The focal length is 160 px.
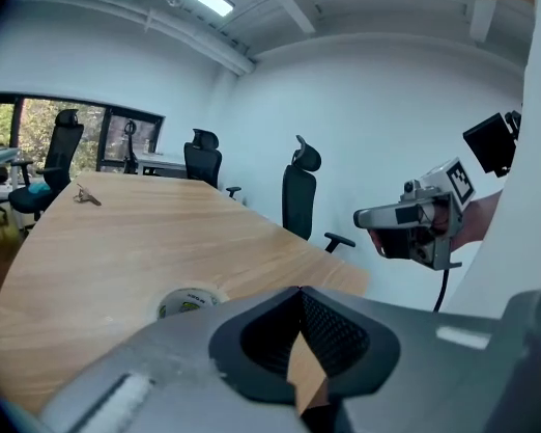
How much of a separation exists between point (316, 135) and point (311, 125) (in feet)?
0.442

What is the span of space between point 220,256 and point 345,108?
4.919 feet

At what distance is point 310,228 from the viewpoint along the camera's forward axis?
1098 millimetres

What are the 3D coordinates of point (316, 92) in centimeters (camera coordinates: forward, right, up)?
(126.5, 43.1, 124.8)

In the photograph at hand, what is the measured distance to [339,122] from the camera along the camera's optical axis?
1158 millimetres

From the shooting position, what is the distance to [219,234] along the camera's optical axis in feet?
1.585

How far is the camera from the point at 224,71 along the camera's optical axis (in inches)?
79.74

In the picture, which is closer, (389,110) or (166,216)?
(166,216)

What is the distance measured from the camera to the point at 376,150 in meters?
0.990

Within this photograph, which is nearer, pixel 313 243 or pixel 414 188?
pixel 414 188

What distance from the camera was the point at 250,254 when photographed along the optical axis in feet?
1.395

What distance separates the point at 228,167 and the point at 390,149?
1.974 meters

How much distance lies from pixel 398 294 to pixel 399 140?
1.224 metres

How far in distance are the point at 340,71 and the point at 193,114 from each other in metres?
2.401

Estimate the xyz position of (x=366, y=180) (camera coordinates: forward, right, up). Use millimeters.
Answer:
(1068, 749, 283)

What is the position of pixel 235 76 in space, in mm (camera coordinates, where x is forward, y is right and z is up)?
(2072, -662, 2316)

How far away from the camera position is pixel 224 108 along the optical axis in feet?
7.358

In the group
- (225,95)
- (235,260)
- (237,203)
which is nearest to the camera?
(235,260)

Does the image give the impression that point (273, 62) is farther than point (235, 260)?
Yes

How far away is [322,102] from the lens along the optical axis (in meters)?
1.235

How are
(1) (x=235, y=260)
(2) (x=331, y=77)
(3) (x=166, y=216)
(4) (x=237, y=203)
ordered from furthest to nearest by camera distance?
(2) (x=331, y=77) → (4) (x=237, y=203) → (3) (x=166, y=216) → (1) (x=235, y=260)

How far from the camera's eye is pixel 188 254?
1.150 feet

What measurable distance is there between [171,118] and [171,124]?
87mm
